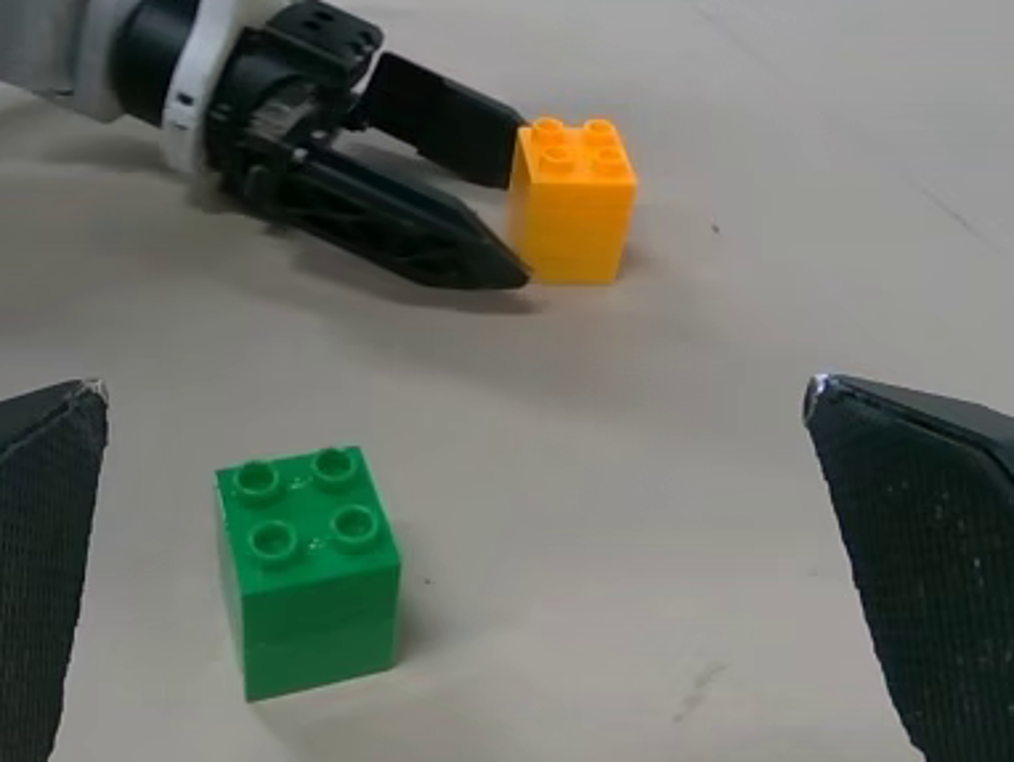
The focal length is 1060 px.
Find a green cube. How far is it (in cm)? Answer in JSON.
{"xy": [309, 553], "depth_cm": 18.9}
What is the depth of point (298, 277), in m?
0.312
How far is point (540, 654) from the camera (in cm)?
21.7
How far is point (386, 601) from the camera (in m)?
0.194
